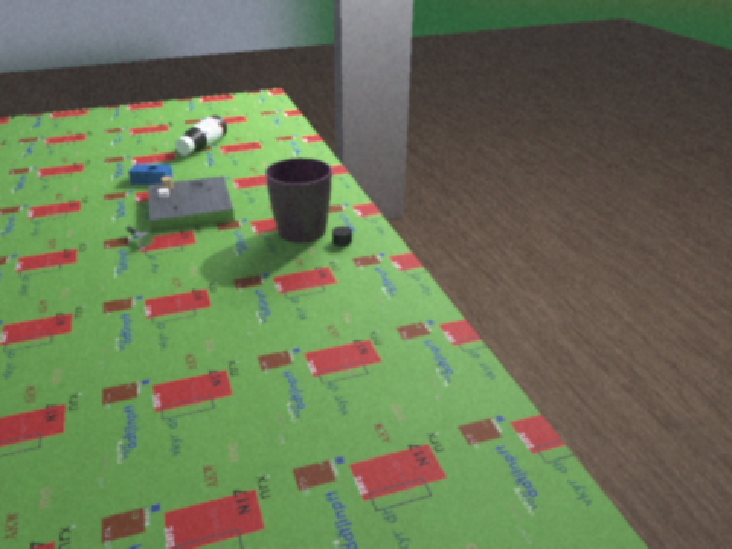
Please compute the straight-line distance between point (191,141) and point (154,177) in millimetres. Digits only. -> 121
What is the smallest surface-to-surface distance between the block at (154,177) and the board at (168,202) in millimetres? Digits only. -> 34
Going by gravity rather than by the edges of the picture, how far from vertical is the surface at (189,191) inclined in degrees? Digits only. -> 87
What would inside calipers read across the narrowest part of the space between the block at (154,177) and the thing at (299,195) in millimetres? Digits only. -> 236
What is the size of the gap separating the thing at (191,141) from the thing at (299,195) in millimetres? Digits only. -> 294
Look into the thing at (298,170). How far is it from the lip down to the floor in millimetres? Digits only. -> 89
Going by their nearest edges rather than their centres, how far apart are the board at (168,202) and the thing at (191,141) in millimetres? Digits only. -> 130
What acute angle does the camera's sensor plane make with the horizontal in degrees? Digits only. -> 57
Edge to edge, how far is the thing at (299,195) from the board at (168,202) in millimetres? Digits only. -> 66
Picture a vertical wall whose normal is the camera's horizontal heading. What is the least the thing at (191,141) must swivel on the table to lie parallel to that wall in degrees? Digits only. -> 69
